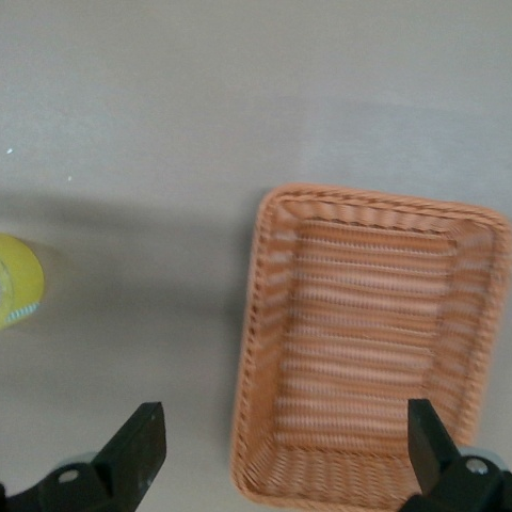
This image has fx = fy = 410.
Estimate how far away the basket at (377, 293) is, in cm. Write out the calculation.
Real size ~ 24.5 cm
Opposite edges: (244, 338), (487, 370)
Apparent size = sqrt((487 - 244)**2 + (370 - 338)**2) = 245 px
Depth = focal length * real size / apparent size = 410 * 24.5 / 245 = 41.0 cm
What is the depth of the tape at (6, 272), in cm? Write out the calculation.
Real size ~ 9.7 cm
Opposite edges: (6, 235), (6, 325)
Apparent size = 325 - 235 = 90 px
Depth = focal length * real size / apparent size = 410 * 9.7 / 90 = 44.2 cm
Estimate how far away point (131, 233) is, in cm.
45.2
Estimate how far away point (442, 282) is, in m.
0.452
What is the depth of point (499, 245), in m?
0.391
